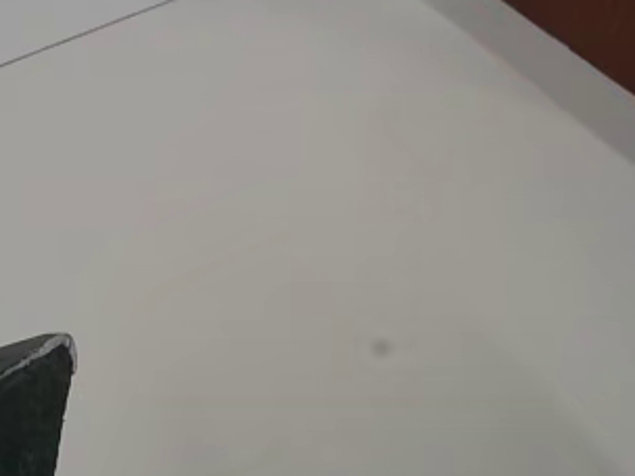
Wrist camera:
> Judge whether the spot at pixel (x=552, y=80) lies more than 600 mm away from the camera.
No.
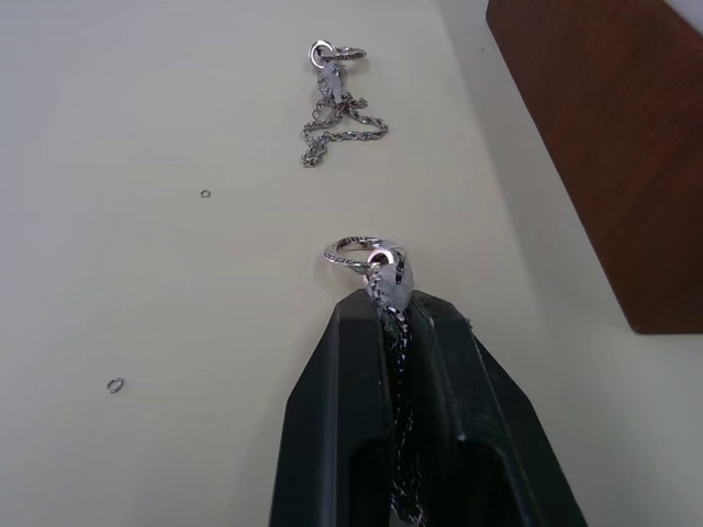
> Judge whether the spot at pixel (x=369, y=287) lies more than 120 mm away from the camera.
No.
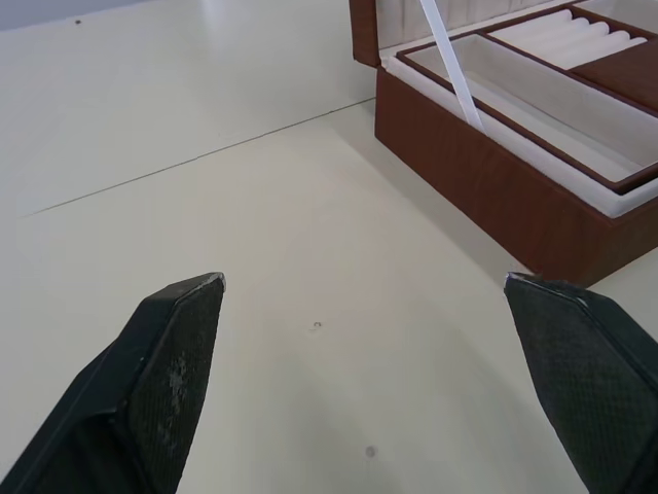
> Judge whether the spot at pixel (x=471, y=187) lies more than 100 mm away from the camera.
Yes.
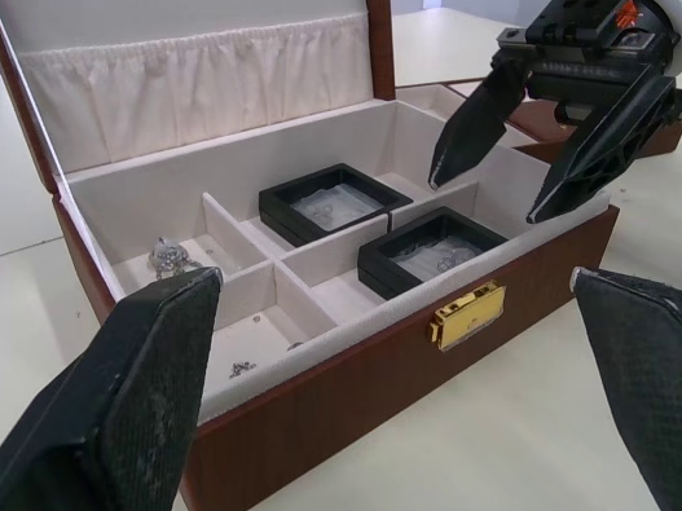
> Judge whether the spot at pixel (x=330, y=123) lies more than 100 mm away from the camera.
Yes.
